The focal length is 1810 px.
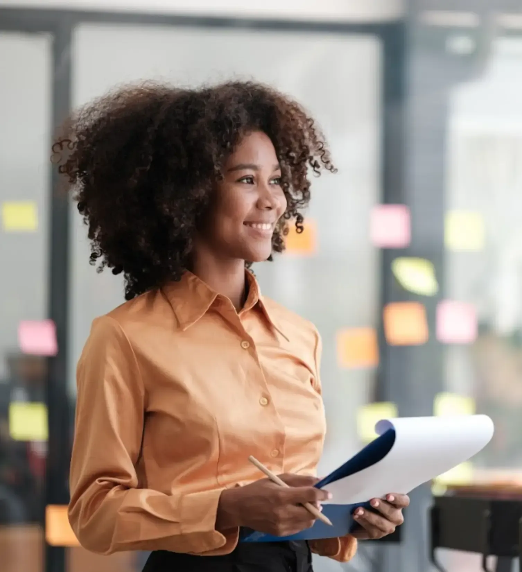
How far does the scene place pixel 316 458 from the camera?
3.31 meters

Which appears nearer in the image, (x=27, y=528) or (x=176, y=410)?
(x=176, y=410)

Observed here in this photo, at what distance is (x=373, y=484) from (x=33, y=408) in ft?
15.0

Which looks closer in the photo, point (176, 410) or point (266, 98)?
point (176, 410)

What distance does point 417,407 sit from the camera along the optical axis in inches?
304

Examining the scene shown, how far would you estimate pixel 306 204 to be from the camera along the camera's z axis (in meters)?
3.95

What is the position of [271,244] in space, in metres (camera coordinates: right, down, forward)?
(0.02, -0.09, 3.81)

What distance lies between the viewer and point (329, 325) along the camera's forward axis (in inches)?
301

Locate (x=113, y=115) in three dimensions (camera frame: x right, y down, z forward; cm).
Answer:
(-28, -32, 338)

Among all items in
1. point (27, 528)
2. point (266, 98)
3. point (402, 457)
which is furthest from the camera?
point (27, 528)

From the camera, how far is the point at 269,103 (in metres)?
3.50

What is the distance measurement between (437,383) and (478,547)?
2303 mm

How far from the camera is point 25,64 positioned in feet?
24.0

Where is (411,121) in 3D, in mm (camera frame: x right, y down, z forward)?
(645, -707, 7758)

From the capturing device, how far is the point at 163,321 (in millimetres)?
3138

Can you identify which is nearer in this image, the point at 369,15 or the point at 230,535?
the point at 230,535

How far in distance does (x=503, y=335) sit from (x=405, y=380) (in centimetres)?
54

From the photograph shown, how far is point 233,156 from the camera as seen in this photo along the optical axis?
330 cm

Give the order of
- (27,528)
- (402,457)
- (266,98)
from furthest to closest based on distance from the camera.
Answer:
(27,528)
(266,98)
(402,457)

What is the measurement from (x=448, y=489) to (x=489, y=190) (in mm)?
2139

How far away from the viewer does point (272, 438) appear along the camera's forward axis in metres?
3.08

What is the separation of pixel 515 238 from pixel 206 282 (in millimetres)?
4792

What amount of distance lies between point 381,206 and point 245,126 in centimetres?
442
